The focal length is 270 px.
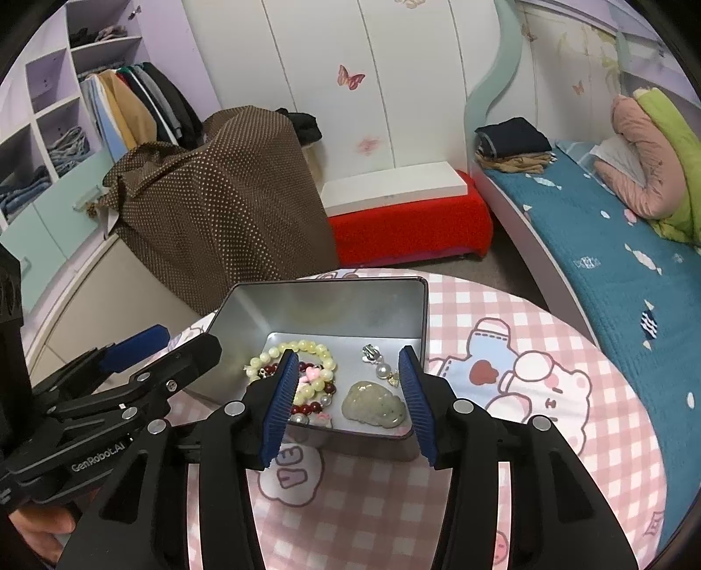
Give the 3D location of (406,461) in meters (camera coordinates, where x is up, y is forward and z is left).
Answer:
(-0.104, 0.140, -0.037)

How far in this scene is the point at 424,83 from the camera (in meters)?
0.911

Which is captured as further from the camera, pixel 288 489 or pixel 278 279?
pixel 278 279

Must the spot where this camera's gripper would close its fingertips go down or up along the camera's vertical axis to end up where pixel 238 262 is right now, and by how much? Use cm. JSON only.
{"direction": "up", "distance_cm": 11.3}

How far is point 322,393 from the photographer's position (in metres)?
0.184

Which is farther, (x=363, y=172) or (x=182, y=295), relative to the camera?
(x=363, y=172)

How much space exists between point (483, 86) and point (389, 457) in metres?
1.393

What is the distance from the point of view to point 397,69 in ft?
2.866

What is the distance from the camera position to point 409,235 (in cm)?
110.2

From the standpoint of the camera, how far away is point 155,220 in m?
0.627

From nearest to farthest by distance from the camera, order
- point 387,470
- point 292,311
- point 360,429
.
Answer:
point 387,470
point 360,429
point 292,311

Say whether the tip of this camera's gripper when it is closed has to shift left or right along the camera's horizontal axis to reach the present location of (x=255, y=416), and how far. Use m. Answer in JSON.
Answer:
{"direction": "left", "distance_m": 0.029}

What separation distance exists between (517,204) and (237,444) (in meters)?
1.013

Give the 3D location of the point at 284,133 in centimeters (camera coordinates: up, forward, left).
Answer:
(51.7, 76.2, 20.2)

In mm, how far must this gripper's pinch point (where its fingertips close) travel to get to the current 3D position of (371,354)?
76

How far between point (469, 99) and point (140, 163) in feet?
4.537

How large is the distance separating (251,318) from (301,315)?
4.3cm

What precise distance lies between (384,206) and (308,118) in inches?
19.66

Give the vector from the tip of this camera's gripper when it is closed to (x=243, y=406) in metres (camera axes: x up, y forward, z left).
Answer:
(0.001, -0.054, 0.033)

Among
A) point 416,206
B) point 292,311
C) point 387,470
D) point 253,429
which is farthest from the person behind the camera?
point 416,206

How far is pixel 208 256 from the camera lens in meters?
0.686

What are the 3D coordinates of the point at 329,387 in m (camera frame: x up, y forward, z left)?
(-0.067, 0.184, 0.011)

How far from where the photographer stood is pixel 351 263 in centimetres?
121.9

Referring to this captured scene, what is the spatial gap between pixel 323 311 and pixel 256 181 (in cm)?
59.4

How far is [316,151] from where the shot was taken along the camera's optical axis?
1.193 meters

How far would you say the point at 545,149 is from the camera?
31.24 inches

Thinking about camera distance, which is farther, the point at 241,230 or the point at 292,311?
the point at 241,230
